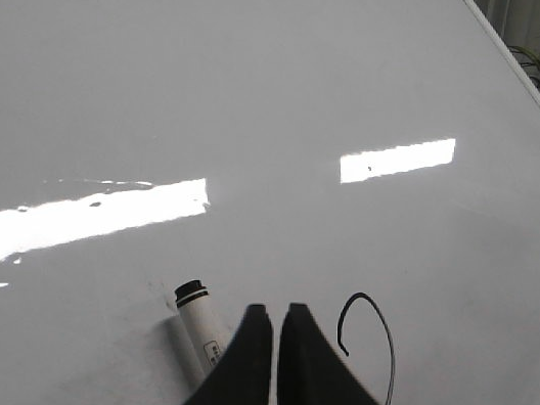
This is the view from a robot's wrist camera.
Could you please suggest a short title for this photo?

Gripper above a pale, glossy surface

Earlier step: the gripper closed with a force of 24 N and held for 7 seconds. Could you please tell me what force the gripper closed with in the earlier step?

24 N

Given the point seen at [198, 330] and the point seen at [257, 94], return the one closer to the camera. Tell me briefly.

Should be the point seen at [198, 330].

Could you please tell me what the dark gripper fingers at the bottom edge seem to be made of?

They seem to be made of dark plastic or rubber.

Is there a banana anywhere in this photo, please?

No, there isn't.

